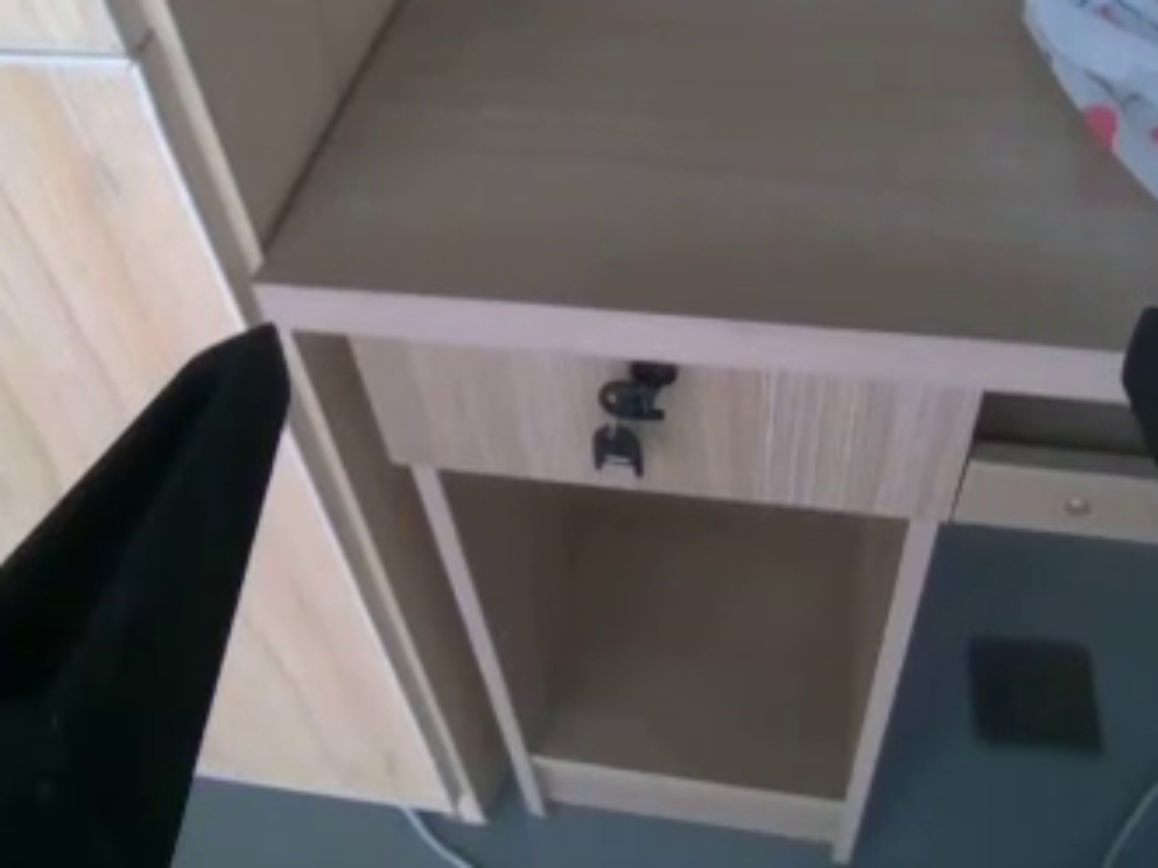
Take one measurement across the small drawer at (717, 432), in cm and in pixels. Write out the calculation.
Real size ≈ 28.4 cm
Edges: (370, 398), (962, 456)
Size in the image = √((962 - 370)² + (456 - 398)²) = 595 px
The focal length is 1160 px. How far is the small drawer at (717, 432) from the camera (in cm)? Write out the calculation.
Depth = focal length × real size / size in the image = 1160 × 28.4 / 595 = 55.4 cm
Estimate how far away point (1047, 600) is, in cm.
112.6
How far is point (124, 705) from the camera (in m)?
0.09
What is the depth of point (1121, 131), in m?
0.50
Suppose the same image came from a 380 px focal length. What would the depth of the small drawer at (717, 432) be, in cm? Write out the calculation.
Depth = focal length × real size / size in the image = 380 × 28.4 / 595 = 18.1 cm
